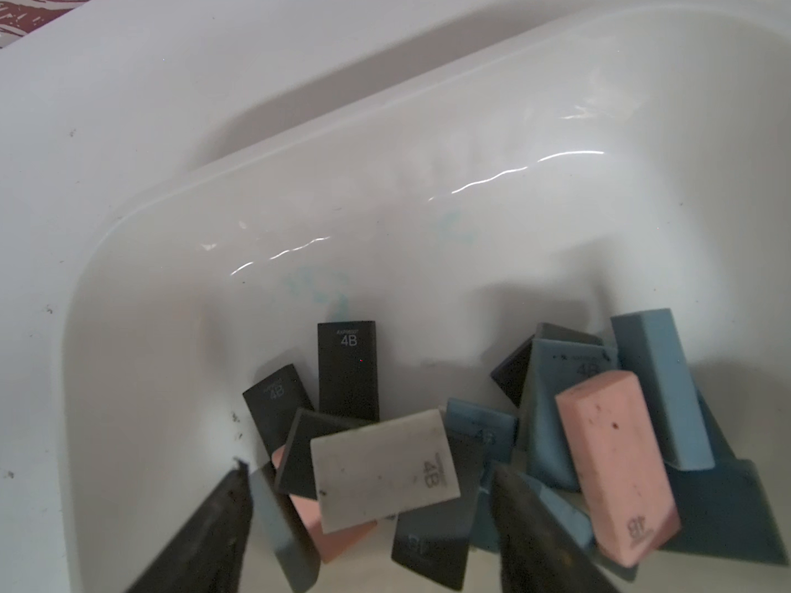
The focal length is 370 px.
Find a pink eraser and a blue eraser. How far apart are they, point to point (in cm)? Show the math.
Pink eraser: pixel (605, 417), depth ≈ 10.9 cm
Blue eraser: pixel (730, 528), depth ≈ 10.9 cm
Difference across the image ≈ 4.8 cm
Depth difference = 10.9 − 10.9 = 0.0 cm
Distance = √(difference across the image² + depth difference²) = √(4.8² + 0.0²) = 4.8 cm
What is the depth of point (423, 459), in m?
0.122
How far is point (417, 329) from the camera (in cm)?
16.6
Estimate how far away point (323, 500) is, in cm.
12.0
